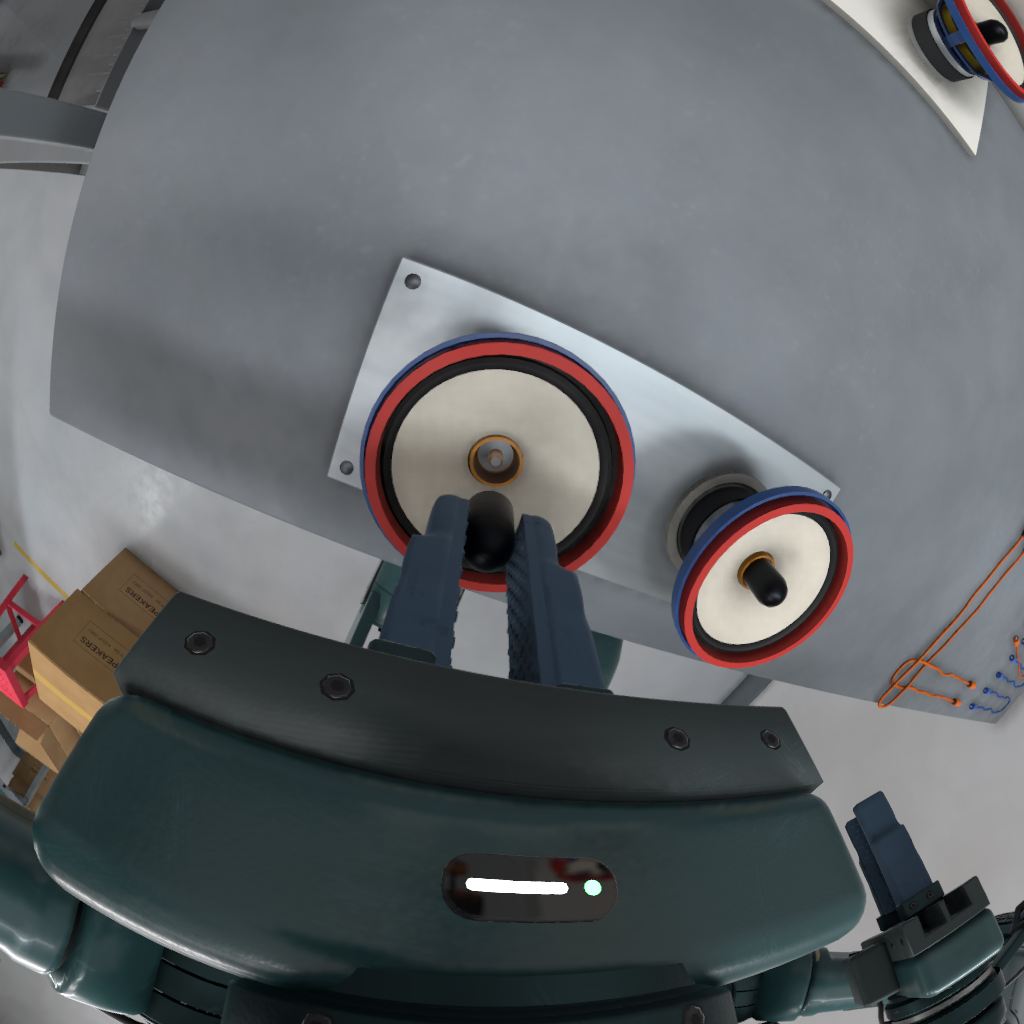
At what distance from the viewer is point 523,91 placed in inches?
6.29

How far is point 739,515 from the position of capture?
184 millimetres

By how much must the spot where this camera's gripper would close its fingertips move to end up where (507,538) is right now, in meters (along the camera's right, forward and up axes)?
(0.007, -0.012, -0.002)

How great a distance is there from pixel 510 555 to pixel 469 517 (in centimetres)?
1.9

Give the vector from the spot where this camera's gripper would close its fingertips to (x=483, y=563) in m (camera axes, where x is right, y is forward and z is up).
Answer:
(-0.001, -0.014, -0.009)

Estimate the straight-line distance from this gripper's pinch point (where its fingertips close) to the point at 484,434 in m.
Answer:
0.05

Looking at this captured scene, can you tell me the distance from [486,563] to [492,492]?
0.03 m

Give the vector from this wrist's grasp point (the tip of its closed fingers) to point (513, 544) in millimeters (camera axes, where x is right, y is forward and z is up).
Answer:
(8, -10, -4)

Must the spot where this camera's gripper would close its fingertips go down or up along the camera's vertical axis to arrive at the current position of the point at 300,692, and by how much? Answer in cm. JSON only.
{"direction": "down", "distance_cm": 1.7}

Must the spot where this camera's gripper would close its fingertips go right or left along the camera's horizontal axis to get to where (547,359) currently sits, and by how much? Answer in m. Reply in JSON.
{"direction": "right", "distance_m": 0.020}

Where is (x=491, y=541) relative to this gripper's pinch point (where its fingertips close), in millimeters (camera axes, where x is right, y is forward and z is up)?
(2, -16, -2)

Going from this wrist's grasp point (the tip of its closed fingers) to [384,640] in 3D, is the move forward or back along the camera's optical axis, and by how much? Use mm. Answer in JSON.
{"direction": "back", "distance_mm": 75}

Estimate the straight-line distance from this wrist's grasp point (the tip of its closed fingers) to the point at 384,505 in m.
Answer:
0.05

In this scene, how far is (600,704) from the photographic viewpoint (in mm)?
65

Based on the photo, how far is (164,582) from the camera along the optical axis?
1226 mm

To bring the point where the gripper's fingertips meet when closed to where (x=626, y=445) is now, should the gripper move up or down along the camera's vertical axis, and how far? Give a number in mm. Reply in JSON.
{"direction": "up", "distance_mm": 31}

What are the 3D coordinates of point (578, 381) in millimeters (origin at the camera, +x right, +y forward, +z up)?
(24, 160, 47)

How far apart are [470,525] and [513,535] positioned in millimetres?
14

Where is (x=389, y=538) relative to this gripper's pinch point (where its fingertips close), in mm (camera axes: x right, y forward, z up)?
(-40, 24, -4)

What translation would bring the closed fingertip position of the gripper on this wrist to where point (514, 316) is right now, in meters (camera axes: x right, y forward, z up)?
(0.009, 0.054, 0.100)
